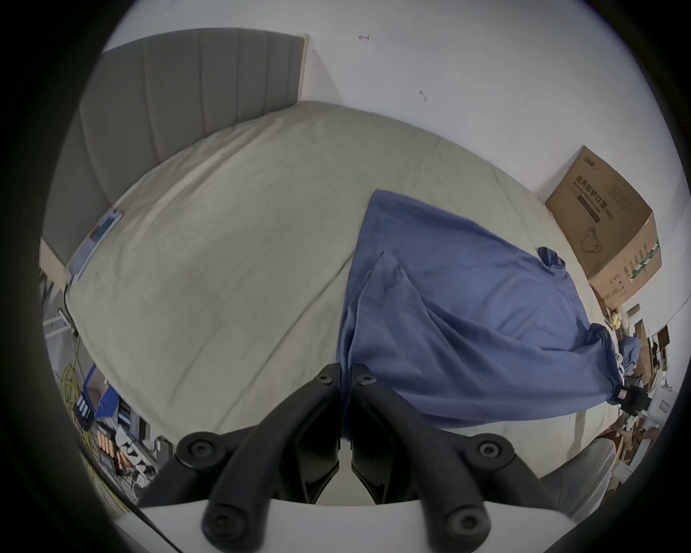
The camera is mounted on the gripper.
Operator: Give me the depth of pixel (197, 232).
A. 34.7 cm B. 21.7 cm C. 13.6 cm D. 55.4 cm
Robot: B. 21.7 cm
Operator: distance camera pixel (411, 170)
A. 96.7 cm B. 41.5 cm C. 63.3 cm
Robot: B. 41.5 cm
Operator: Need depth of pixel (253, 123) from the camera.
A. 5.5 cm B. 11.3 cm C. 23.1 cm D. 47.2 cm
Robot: D. 47.2 cm
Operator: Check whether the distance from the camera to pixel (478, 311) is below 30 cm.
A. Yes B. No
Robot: A. Yes
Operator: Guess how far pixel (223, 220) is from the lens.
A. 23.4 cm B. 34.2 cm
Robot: A. 23.4 cm
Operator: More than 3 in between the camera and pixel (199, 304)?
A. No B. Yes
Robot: B. Yes
